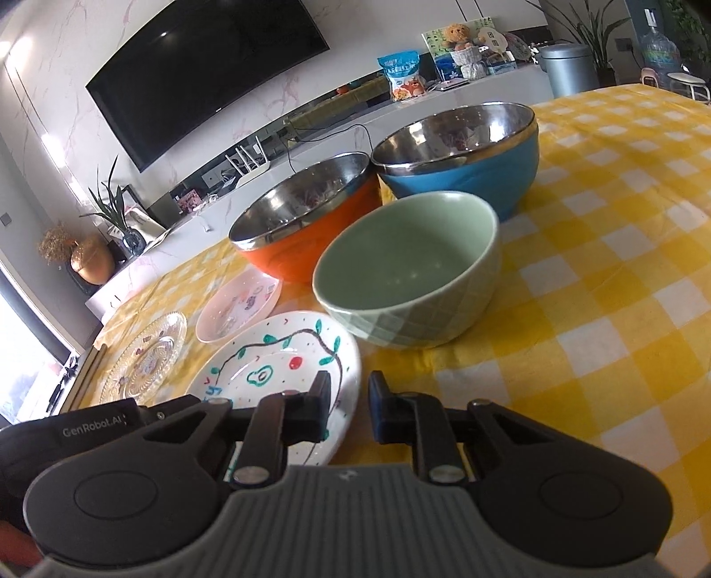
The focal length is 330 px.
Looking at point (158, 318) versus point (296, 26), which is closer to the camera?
point (158, 318)

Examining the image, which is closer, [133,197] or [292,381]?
[292,381]

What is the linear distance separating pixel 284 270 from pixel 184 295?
25.1 centimetres

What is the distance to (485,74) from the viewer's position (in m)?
1.151

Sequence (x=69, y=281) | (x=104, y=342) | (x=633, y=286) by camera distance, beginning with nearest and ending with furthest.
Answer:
(x=633, y=286) → (x=104, y=342) → (x=69, y=281)

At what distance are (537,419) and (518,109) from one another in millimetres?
211

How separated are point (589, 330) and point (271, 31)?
1585 millimetres

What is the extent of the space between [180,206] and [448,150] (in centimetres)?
186.4

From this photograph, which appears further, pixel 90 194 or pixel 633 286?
pixel 90 194

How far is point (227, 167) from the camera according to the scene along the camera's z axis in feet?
5.106

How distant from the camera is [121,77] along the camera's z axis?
1099 millimetres

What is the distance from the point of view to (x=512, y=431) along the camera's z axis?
7.2cm

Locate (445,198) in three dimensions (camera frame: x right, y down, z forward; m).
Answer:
(0.053, -0.056, 0.174)

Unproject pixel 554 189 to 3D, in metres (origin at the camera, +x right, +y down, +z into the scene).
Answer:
(0.158, -0.086, 0.213)

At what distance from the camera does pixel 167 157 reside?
149.3cm

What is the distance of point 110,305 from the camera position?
1.822 metres

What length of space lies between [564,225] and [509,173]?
57mm

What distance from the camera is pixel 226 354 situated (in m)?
0.216

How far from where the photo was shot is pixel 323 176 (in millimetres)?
267

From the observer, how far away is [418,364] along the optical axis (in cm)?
16.2

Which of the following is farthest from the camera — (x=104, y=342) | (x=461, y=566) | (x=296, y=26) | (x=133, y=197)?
(x=133, y=197)

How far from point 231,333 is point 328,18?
5.125 ft

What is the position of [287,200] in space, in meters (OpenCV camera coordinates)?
(-0.053, -0.085, 0.273)
